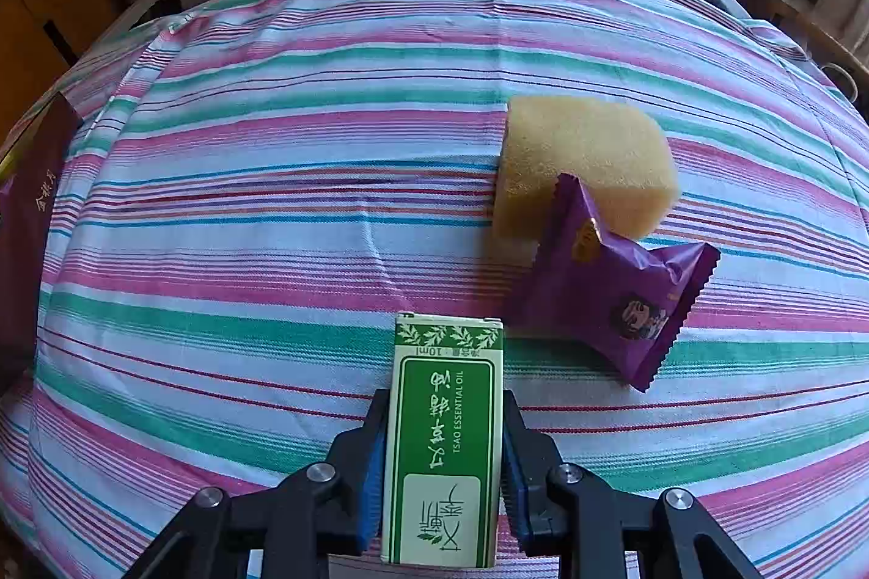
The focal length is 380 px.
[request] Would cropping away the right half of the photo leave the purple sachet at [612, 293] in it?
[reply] no
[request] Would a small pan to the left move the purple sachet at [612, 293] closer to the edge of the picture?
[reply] yes
